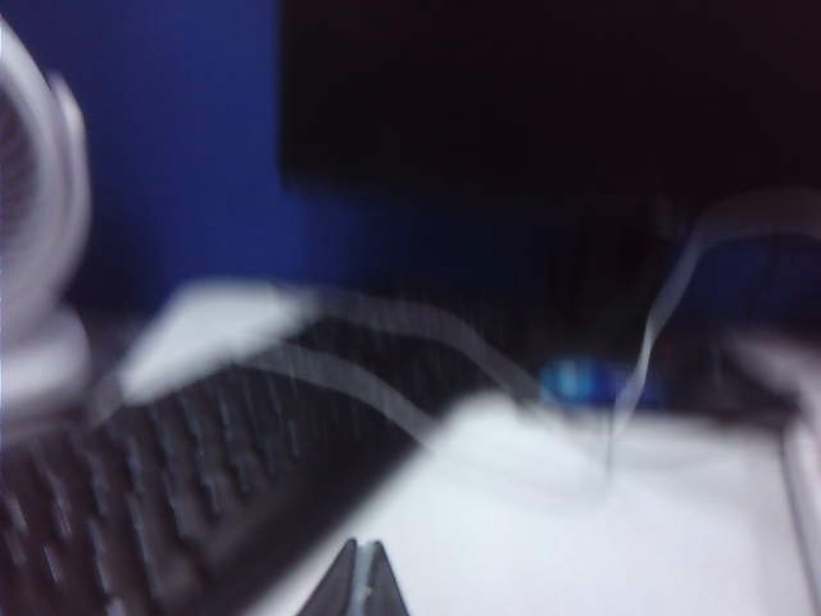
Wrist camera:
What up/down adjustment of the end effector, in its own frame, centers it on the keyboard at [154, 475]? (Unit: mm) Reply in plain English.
Go 126 millimetres down.
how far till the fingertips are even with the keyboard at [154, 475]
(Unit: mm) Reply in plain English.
141 millimetres in the pointing direction.
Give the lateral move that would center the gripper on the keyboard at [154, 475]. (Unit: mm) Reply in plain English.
That's 120 millimetres to the left.
